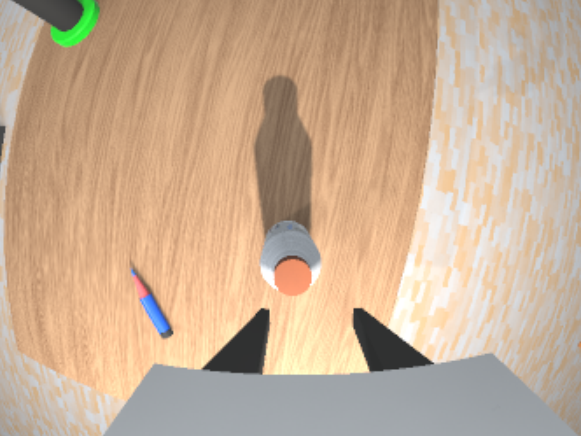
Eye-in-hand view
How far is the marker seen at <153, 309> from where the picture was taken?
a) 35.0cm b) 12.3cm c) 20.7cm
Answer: a
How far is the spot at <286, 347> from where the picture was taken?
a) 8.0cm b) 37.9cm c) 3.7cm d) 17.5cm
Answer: b
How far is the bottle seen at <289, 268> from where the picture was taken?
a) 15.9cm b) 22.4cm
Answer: b
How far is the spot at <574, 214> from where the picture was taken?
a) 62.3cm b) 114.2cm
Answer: b
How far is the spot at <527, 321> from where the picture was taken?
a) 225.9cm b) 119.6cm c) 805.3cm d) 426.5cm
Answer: b
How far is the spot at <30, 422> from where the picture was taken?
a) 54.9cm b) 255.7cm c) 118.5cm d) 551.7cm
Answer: c
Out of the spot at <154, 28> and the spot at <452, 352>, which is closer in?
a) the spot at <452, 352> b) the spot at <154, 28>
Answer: b
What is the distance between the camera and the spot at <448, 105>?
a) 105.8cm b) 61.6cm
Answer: a
